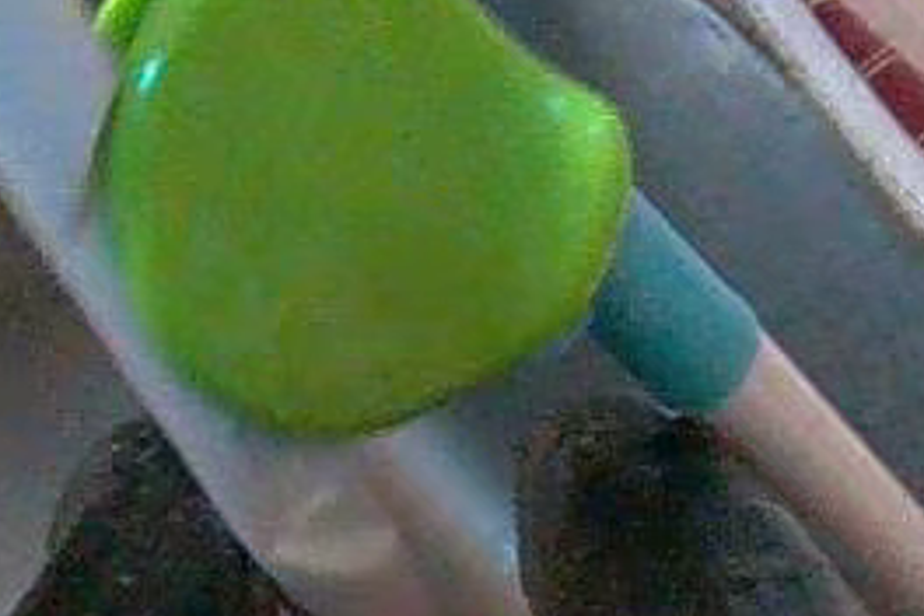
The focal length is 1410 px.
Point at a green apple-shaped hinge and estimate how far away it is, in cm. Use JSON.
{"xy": [358, 152], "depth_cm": 6.7}
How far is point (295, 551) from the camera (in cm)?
7.6
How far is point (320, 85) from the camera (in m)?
0.066
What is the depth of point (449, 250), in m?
0.069
